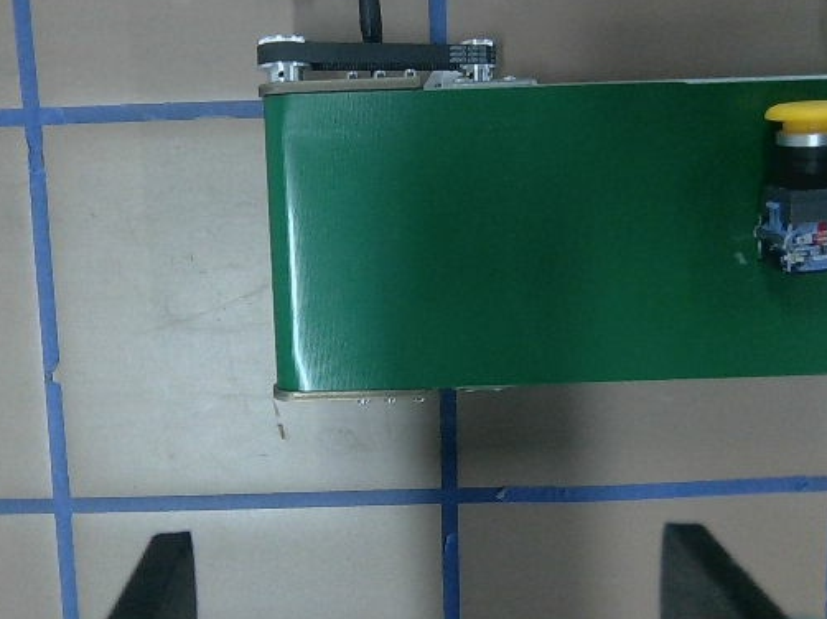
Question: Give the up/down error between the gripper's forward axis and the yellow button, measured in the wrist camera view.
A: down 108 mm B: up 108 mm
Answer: B

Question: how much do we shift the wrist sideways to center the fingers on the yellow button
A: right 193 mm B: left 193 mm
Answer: A

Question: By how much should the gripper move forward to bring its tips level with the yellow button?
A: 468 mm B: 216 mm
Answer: B

